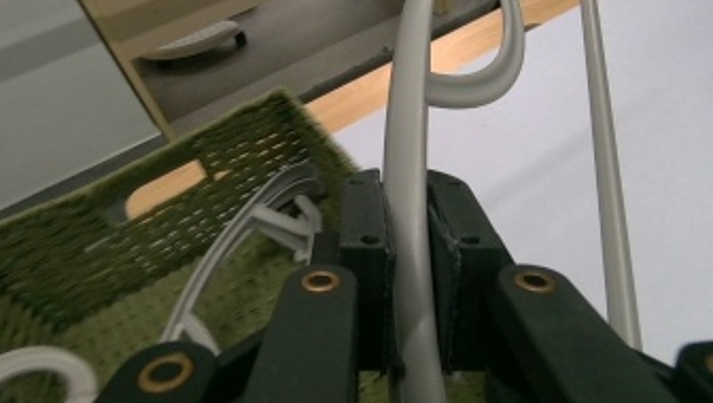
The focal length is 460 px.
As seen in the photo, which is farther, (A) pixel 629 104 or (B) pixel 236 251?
(A) pixel 629 104

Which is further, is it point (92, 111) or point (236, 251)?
point (92, 111)

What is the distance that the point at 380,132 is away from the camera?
1.572ft

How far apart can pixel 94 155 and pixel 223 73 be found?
59.4 centimetres

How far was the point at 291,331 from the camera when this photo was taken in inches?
2.47

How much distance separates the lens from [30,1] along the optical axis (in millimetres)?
1073

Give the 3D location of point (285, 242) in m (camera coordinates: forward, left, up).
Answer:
(0.373, 0.057, -0.033)

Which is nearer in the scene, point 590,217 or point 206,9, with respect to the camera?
point 590,217

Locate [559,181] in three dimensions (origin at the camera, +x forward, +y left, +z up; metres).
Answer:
(0.402, -0.177, 0.018)

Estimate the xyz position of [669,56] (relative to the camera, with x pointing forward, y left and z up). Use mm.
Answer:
(490, -340, 158)

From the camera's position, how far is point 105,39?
48.41 inches

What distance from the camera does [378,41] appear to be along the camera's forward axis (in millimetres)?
1737

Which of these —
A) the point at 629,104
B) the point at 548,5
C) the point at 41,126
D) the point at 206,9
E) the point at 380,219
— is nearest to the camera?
the point at 380,219

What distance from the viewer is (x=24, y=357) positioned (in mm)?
263

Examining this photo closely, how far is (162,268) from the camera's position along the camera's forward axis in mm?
391

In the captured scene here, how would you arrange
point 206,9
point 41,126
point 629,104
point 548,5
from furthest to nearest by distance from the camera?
1. point 206,9
2. point 41,126
3. point 548,5
4. point 629,104

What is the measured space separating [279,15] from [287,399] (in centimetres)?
216.1

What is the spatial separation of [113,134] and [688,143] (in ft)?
4.656

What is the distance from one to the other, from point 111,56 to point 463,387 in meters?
1.329

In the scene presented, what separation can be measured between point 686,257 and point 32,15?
1.375 metres

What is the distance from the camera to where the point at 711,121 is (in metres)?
0.420

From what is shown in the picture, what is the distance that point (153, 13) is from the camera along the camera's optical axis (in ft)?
4.201

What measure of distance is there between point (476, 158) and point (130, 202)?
0.349m
